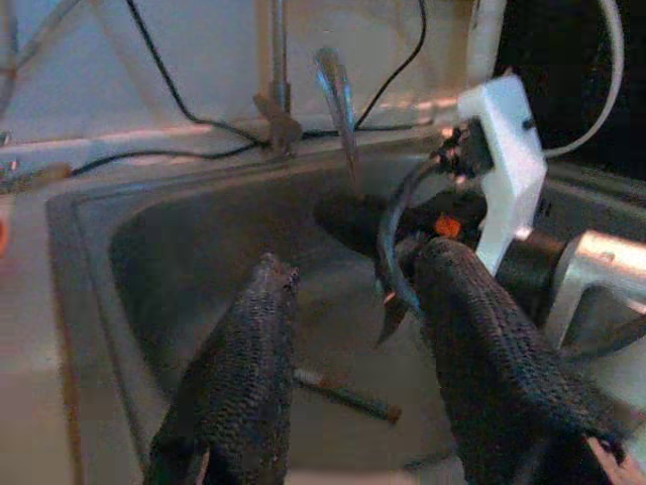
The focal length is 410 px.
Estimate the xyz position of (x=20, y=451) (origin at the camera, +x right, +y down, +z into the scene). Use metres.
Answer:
(-0.128, 0.086, 0.171)

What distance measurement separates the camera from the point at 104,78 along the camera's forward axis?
42.4 cm

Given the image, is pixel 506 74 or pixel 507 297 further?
pixel 506 74

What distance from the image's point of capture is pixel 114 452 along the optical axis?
16.7cm

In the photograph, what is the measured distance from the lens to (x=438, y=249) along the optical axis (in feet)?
0.314

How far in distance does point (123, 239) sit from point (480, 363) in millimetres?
352

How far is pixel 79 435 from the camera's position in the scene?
17.5cm

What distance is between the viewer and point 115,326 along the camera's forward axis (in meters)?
0.240

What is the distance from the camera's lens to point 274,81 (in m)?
0.490

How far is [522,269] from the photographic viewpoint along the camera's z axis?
0.191m

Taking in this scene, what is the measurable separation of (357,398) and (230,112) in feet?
1.236

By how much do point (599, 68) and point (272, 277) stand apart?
21.01 inches

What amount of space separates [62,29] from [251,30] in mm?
201

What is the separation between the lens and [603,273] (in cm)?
17.5

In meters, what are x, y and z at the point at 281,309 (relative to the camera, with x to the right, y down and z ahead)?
(-0.009, 0.013, 0.080)

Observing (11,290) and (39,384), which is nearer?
(39,384)

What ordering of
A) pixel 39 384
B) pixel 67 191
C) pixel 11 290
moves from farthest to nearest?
pixel 67 191
pixel 11 290
pixel 39 384

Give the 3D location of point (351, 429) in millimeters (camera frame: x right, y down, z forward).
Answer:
(24, 182, 400)

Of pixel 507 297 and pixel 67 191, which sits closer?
pixel 507 297

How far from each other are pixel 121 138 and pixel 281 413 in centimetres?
47.0

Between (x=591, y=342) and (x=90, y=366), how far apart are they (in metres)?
0.242

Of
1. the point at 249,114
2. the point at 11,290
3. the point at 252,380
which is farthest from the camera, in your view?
the point at 249,114

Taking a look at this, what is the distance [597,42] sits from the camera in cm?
45.4
